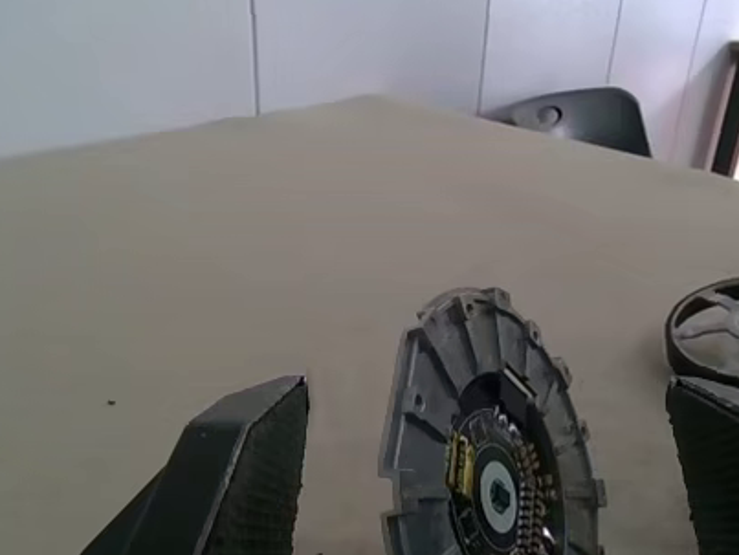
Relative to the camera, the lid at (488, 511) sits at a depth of 6 inches.
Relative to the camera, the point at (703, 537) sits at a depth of 4 inches.
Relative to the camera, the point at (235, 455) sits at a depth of 3 inches.
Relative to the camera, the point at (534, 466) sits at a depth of 6 inches.
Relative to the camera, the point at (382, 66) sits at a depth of 35 inches.
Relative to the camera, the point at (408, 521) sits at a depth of 4 inches.
